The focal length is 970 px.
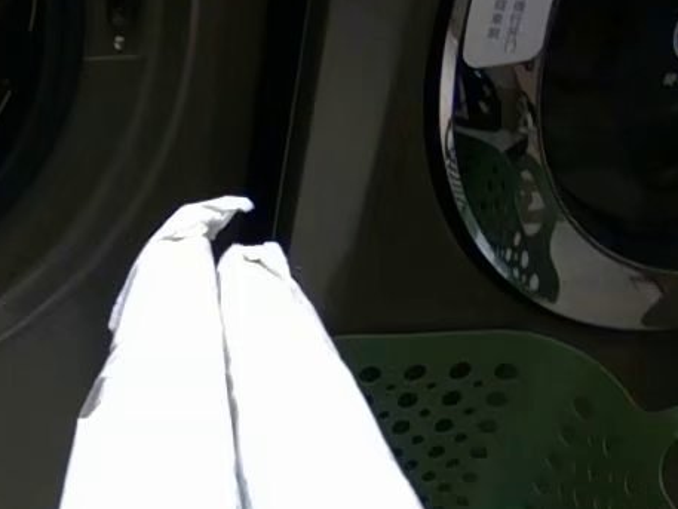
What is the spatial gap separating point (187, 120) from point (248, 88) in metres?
0.051

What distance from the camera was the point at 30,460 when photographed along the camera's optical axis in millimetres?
772

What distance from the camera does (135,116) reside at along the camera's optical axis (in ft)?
2.172

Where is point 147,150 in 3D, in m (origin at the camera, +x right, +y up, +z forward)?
(-0.134, 0.072, 0.666)

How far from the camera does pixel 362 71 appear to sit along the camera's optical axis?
2.208ft

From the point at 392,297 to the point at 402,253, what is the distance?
44 mm

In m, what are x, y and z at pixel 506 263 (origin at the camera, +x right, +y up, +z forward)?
(0.122, -0.008, 0.786)

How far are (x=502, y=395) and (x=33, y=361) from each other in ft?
1.306

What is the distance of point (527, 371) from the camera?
33.36 inches

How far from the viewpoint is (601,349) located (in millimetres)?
892

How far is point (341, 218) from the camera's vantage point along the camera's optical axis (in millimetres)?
739

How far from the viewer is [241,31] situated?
25.39 inches

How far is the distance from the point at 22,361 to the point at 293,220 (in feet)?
0.761

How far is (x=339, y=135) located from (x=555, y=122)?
150mm

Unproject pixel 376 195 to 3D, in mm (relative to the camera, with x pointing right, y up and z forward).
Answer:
(22, 42, 729)

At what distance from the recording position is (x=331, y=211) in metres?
0.736

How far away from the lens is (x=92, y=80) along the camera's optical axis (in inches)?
25.30

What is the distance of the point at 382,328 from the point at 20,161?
0.324 meters
